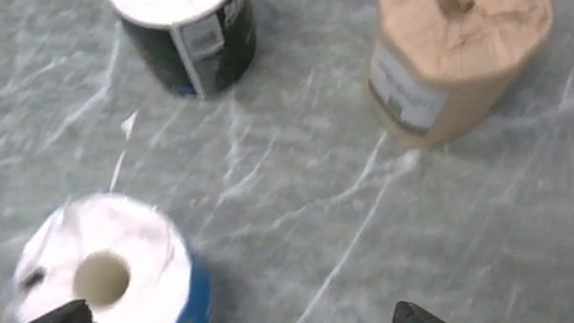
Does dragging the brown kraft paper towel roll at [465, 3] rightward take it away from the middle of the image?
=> yes
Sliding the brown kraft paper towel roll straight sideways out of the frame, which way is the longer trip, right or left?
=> left
